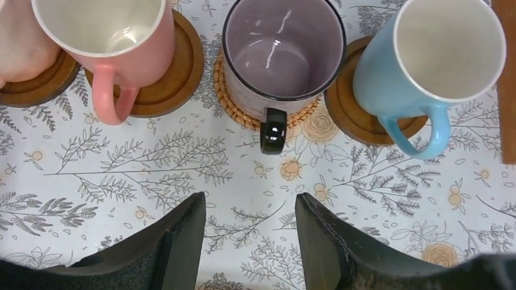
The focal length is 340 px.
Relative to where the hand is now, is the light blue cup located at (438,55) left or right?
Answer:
right
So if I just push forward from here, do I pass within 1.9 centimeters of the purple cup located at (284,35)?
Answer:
no
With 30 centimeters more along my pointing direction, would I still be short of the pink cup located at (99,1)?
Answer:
no
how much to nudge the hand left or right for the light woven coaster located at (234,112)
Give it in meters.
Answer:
0.016 meters to the left
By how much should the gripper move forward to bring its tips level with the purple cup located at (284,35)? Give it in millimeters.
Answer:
approx. 197 millimeters
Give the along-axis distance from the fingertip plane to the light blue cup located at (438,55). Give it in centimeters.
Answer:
approx. 16.3 centimeters
